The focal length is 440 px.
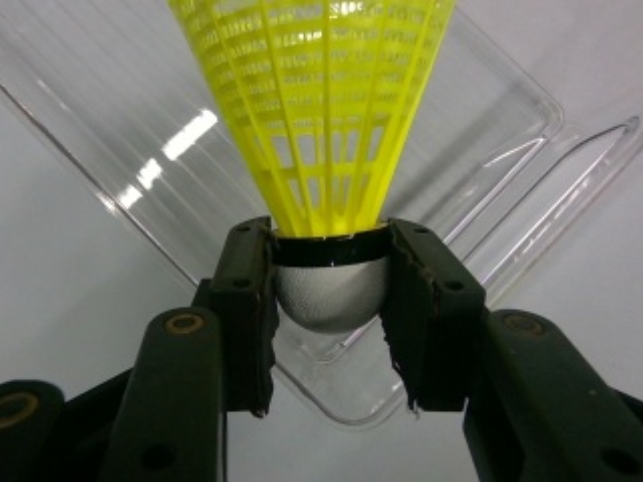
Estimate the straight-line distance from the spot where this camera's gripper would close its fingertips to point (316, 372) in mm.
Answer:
82

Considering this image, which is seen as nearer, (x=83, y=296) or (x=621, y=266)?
(x=83, y=296)

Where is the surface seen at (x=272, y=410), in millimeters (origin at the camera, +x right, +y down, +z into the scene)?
(-21, 70, 178)

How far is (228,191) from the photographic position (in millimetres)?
183

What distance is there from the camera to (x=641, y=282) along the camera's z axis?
0.198m

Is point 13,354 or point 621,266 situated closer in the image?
point 13,354

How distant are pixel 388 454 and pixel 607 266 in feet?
0.407

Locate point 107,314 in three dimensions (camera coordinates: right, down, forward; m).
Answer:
(-0.089, 0.031, 0.175)

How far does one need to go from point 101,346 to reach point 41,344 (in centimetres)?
2.5

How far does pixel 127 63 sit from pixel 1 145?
64mm

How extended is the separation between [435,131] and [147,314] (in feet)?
0.476

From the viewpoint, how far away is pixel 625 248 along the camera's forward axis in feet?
0.652

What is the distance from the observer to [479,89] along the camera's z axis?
7.74 inches

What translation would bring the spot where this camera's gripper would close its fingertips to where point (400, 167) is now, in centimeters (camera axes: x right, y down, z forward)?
(3.3, -3.9, 7.6)

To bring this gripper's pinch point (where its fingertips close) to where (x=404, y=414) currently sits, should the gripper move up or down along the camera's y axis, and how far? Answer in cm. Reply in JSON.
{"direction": "down", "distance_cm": 6.5}

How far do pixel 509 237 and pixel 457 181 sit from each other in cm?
3.3

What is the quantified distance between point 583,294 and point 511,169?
62 mm

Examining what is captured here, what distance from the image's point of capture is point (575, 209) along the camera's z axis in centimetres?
19.8

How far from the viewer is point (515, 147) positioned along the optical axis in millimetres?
196

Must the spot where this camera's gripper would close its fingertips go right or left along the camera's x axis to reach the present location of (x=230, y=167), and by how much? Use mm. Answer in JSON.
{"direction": "left", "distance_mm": 40}

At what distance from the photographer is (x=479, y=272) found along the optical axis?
0.191 m

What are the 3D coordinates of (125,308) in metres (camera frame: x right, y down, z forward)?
(-0.082, 0.028, 0.176)

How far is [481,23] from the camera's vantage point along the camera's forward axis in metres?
0.200

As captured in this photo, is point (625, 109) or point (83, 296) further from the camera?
point (625, 109)

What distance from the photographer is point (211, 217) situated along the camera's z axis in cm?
18.1
